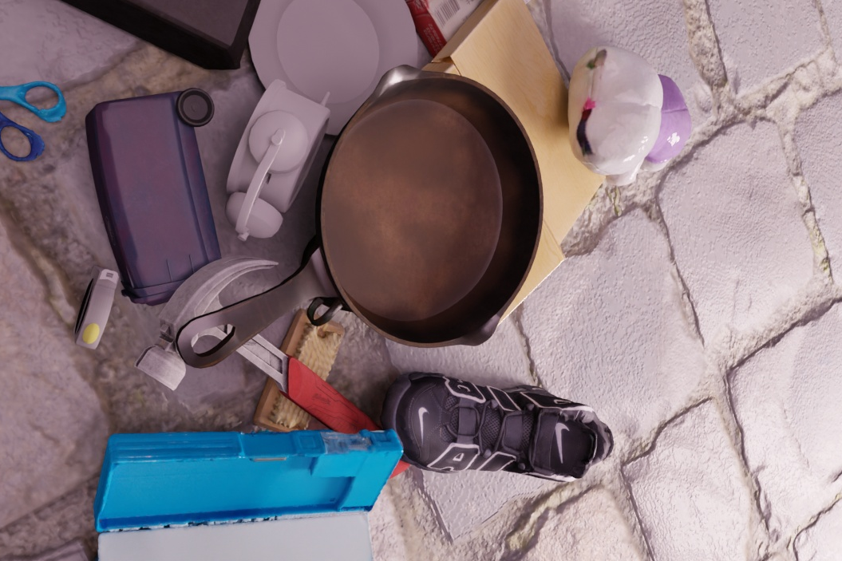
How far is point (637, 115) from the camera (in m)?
0.735
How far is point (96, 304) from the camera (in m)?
0.584
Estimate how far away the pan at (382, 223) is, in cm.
60.2
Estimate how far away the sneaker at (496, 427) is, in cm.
70.2
